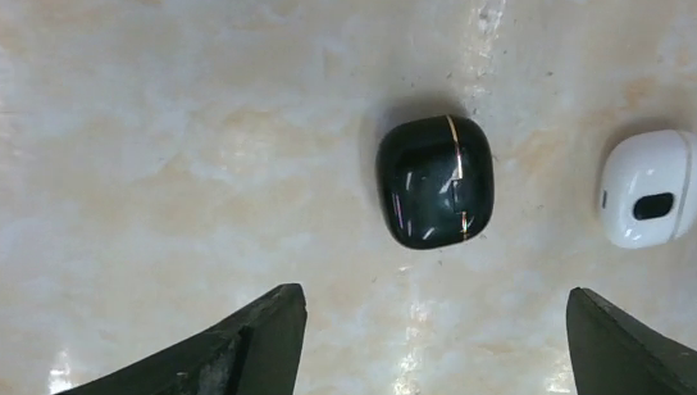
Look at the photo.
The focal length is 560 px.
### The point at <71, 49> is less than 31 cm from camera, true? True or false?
True

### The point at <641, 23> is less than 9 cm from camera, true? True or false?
False

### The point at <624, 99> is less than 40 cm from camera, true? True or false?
True

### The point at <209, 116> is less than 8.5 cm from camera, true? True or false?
False

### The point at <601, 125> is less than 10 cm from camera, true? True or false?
False

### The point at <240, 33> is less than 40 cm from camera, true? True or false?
True

